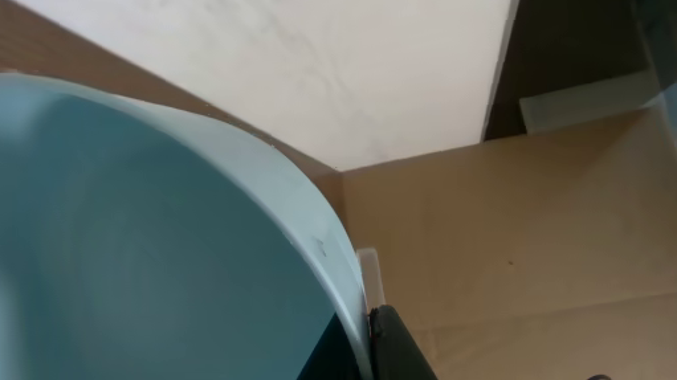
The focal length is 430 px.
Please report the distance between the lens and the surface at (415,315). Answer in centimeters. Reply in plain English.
The surface at (415,315) sits about 101.5 centimetres away.
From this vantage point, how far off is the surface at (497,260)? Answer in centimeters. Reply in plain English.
The depth is 99.0 centimetres.
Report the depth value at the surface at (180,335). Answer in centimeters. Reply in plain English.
Depth: 13.9 centimetres.
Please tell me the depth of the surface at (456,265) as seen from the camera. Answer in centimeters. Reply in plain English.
The camera is 100.9 centimetres from the surface at (456,265).
